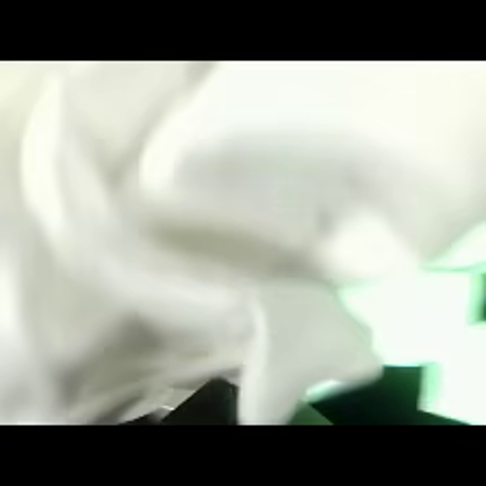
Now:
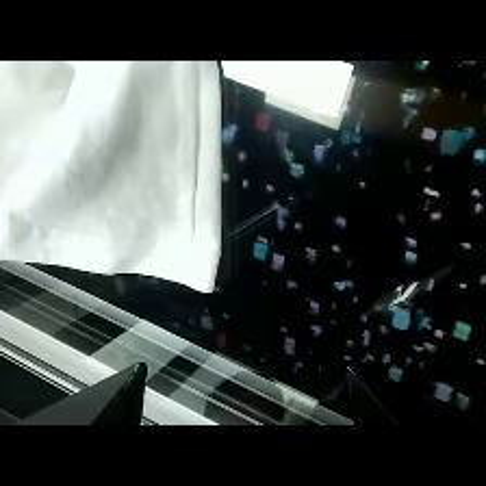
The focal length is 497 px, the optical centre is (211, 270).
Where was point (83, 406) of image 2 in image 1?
on the gripper
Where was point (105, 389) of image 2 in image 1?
on the gripper
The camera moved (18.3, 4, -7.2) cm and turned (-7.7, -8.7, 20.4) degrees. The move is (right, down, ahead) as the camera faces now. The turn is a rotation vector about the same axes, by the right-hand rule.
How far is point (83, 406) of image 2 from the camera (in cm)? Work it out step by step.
In image 1: it moves with the camera, so can't triangulate
Depth by eye ≈ 12.3 cm
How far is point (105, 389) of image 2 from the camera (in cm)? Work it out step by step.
In image 1: it moves with the camera, so can't triangulate
Depth by eye ≈ 13.7 cm
